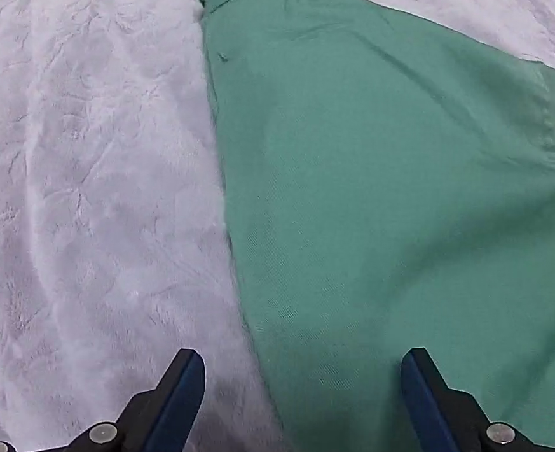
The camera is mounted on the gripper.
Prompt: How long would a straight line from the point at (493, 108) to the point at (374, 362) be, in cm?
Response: about 14.1 cm

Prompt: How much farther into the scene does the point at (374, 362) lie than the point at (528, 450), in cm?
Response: about 6.8 cm

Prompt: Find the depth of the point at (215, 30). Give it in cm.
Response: about 18.4 cm

